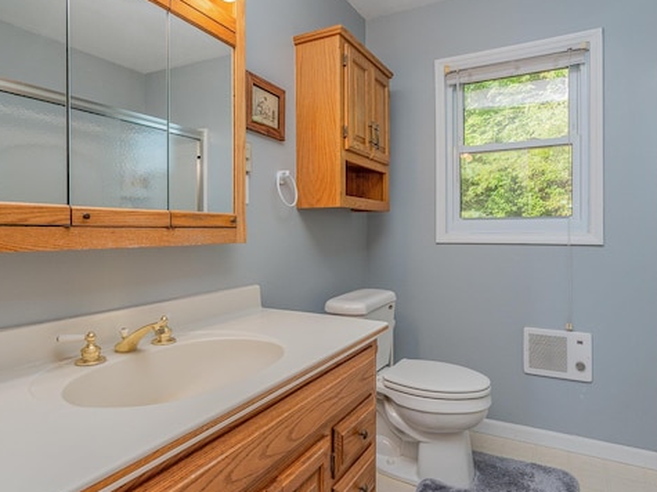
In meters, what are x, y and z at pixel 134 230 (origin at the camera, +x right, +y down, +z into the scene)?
(-0.49, -0.04, 1.05)

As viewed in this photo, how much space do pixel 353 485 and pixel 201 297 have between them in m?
0.71

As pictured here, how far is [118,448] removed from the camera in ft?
1.83

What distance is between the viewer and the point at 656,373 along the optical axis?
187 centimetres

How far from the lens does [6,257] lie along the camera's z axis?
0.90 metres

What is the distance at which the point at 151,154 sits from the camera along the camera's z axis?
114 centimetres

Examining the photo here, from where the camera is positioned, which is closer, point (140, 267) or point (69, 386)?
point (69, 386)

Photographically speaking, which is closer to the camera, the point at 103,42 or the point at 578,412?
the point at 103,42

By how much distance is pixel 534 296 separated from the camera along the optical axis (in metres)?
2.11

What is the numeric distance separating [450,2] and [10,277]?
7.85ft

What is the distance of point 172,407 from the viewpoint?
69 cm

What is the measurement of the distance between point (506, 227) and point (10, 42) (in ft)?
6.99

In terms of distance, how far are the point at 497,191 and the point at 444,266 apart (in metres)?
0.49

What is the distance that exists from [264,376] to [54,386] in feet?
1.28

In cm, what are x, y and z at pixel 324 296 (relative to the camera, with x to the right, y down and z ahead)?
(-2, 25, 209)

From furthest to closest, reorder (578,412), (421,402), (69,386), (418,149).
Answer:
(418,149) → (578,412) → (421,402) → (69,386)

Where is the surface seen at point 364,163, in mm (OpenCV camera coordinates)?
(174, -395, 1990)

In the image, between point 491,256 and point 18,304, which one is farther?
point 491,256

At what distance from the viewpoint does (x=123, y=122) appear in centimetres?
107

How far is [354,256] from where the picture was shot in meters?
2.41

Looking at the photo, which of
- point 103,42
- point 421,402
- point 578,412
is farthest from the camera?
point 578,412

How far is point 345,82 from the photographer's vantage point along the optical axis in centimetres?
178

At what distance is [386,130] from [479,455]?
1.69m
